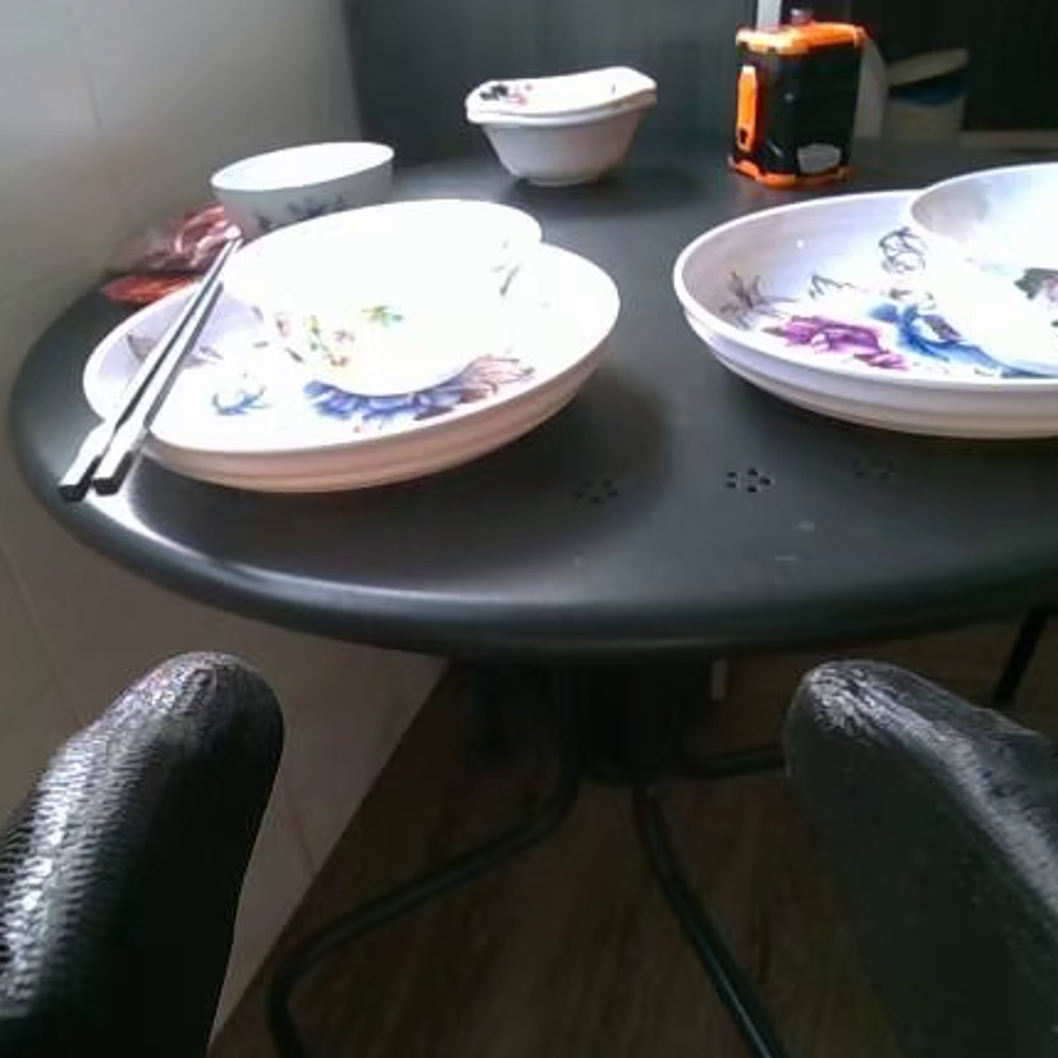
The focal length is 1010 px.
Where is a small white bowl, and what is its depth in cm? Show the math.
Position in the image: (348, 185)
Endpoints: (222, 205), (393, 158)
Size in pixels = √((393 - 222)² + (205 - 158)²) = 177 px
Physical size ≈ 10.2 cm
Distance from the camera = focal length · physical size / size in pixels = 1010 · 10.2 / 177 = 58.2 cm
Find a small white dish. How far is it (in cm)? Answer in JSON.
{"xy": [244, 424], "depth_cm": 41.4}
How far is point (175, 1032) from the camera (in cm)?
7.4
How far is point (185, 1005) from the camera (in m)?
0.076
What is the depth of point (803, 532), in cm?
31.7
